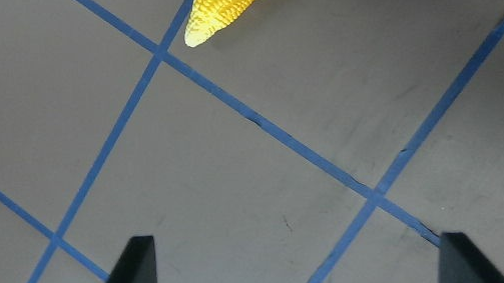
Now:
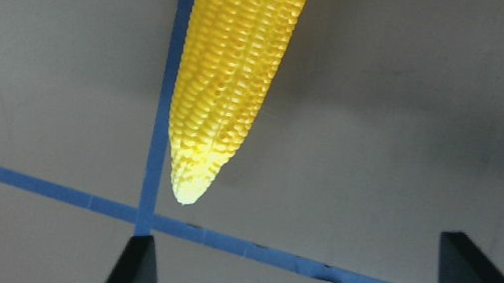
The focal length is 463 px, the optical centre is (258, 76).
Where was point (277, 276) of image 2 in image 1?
[225, 110]
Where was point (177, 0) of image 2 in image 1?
out of view
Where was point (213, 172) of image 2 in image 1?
[211, 32]
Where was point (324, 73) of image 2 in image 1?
[292, 0]
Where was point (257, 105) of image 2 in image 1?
[247, 2]
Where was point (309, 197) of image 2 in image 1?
[259, 70]
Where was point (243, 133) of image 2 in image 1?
[235, 16]
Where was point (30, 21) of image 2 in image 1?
out of view
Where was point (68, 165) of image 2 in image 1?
[125, 6]
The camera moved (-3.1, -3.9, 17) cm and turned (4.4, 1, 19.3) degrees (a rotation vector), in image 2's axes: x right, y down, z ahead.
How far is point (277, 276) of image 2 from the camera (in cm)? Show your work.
In image 1: (225, 110)
Lens distortion: small
With the camera's turn undone = (225, 110) rotated by (-4.4, -1, -19.3) degrees = (236, 156)
Disparity in y = 156 − 276 = -120 px
Pixels from centre = 156 − 76 = 80 px
Depth = (focal length × move down − pixels from centre × move ahead) / disparity = (463 × (-3.9) − 80 × 17) / (-120) = (-1805.7 − 1360) / (-120) = -3165.7 / (-120) = 26.4 cm
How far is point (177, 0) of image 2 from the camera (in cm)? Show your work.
In image 1: out of view, so can't triangulate
Estimated depth ≈ 25.7 cm
